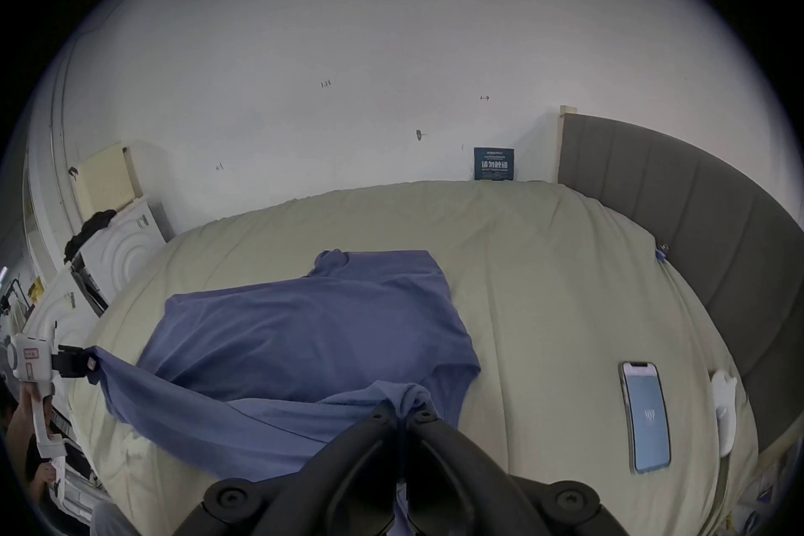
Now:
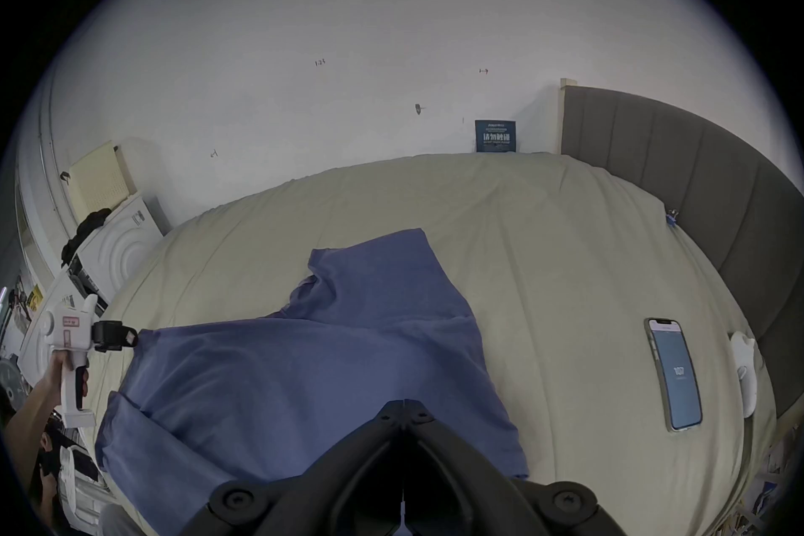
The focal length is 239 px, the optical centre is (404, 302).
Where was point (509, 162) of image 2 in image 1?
[505, 191]
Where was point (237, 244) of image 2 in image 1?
[238, 262]
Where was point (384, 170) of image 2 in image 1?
[381, 196]
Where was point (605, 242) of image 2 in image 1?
[584, 280]
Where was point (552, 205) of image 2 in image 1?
[536, 241]
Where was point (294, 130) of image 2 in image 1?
[300, 150]
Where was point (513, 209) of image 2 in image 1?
[496, 245]
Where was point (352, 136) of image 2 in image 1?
[354, 160]
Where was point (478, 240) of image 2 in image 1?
[456, 278]
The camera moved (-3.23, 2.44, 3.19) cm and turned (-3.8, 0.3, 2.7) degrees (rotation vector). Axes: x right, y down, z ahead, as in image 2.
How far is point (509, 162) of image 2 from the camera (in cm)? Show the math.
Match in image 1: (505, 191)
Lens distortion: too large to triangulate
Depth by eye: about 60.7 cm
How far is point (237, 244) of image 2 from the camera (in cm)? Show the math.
Match in image 1: (238, 262)
Lens distortion: too large to triangulate
Depth by eye: about 48.1 cm
